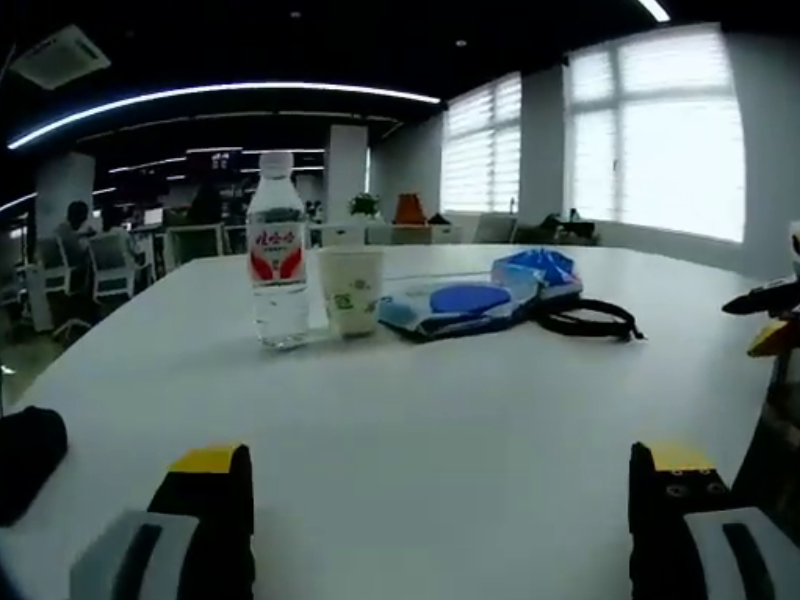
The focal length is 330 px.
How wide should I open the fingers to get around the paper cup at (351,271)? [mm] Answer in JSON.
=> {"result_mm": 57}
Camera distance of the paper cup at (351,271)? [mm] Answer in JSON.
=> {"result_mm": 294}
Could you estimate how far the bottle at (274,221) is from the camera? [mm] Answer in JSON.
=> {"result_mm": 246}
